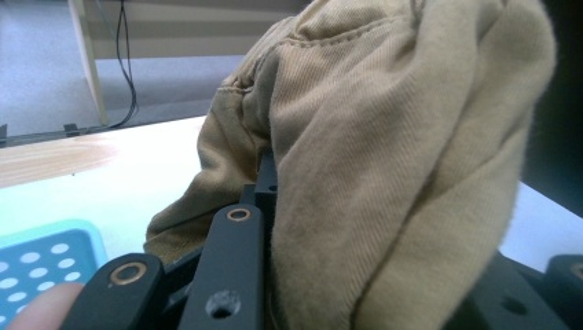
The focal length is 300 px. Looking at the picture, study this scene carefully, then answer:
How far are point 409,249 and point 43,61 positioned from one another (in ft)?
8.274

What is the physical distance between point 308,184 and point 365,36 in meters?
0.041

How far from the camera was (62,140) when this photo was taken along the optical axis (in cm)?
39.7

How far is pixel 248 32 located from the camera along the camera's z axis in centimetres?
163.5

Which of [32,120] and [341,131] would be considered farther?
[32,120]

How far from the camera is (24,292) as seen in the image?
0.197 metres

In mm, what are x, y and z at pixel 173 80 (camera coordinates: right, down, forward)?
(-797, -575, 2015)

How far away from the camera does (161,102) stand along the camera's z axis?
178.2 centimetres

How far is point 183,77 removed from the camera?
2.073 m

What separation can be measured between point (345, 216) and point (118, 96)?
1802 millimetres

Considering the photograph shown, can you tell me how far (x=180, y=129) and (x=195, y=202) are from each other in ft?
1.247

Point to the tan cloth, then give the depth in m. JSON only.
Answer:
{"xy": [385, 157], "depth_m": 0.060}

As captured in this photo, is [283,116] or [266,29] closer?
[283,116]

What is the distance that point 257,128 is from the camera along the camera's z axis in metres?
0.112

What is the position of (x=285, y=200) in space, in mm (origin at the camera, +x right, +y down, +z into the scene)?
(-2, 9, 75)

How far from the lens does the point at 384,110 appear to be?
6.0 cm

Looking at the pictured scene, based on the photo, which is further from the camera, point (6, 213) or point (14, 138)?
point (14, 138)

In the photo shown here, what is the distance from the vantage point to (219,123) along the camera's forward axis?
0.402 ft
